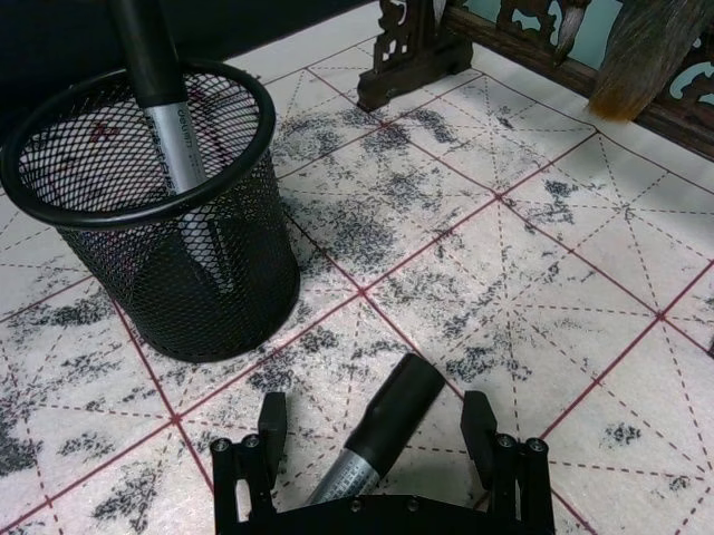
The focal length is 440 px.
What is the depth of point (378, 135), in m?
0.29
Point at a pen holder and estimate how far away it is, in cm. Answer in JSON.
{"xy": [169, 256], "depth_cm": 14.5}
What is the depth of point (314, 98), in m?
0.32
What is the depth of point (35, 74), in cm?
32.8
